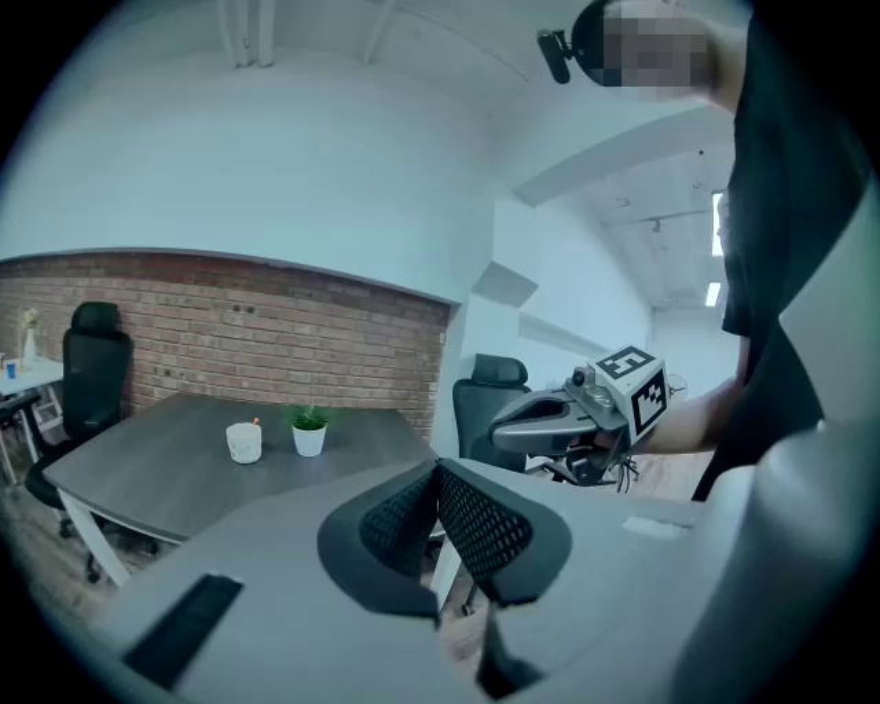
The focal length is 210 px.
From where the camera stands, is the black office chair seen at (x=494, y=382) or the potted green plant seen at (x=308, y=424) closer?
The potted green plant.
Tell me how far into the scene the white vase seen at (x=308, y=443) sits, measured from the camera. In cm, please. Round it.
53cm.
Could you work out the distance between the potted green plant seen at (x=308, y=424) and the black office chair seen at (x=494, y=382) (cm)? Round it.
84cm.
